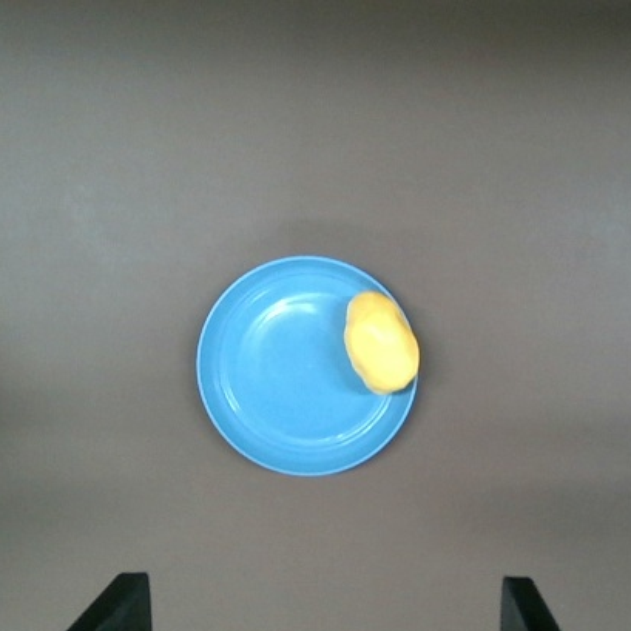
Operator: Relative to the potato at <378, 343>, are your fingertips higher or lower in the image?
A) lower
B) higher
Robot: A) lower
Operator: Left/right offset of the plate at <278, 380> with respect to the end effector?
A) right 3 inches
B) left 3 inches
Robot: B) left 3 inches
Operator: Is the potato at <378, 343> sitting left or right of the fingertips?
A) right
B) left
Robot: A) right
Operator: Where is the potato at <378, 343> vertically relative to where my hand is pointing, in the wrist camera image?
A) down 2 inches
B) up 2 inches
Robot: B) up 2 inches
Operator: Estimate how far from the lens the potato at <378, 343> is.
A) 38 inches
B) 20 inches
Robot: B) 20 inches
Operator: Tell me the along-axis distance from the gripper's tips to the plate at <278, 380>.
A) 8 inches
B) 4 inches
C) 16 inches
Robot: C) 16 inches
